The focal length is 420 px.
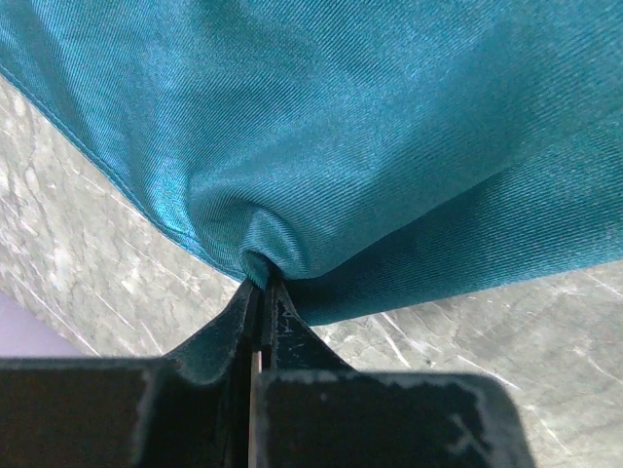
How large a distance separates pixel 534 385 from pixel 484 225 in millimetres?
63

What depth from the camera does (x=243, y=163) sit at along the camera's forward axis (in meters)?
0.11

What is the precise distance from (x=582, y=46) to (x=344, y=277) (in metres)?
0.07

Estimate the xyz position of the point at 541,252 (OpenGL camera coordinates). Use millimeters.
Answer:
(51, -4, -96)

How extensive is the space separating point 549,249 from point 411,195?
32 mm

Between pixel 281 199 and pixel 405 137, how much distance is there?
0.03m

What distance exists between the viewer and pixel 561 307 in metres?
0.11

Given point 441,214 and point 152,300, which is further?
point 152,300

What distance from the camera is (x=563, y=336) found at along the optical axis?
11.4 centimetres

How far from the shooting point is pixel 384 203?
9.8 centimetres

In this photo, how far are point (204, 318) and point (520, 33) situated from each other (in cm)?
15.8

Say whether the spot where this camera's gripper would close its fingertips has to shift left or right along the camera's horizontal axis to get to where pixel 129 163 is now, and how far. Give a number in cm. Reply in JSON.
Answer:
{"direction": "left", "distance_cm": 4.2}

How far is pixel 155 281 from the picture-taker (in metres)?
0.18

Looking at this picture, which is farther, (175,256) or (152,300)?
(152,300)

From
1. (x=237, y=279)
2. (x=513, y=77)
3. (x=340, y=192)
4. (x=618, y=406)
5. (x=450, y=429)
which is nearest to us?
(x=450, y=429)

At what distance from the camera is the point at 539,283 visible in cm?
10.7

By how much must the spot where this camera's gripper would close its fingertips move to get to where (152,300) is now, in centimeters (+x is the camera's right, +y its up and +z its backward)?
(-6.1, -1.4, -4.9)

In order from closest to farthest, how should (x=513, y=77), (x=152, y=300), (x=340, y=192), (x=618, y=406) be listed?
(x=513, y=77), (x=340, y=192), (x=618, y=406), (x=152, y=300)

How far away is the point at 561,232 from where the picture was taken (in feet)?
0.30

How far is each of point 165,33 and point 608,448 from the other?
17.2 cm

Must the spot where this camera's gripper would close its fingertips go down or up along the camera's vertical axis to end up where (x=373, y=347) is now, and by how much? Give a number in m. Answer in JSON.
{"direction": "down", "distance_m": 0.022}

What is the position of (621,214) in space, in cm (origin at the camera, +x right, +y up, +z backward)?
(6.0, 0.4, -8.6)

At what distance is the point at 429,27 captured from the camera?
7.9 centimetres

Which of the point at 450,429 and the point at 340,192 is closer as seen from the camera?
the point at 450,429

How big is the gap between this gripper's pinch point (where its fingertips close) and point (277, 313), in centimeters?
4.3

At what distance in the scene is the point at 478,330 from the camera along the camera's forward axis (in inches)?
4.90

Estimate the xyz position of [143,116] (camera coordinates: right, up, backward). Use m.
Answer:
(-0.048, 0.034, -0.118)
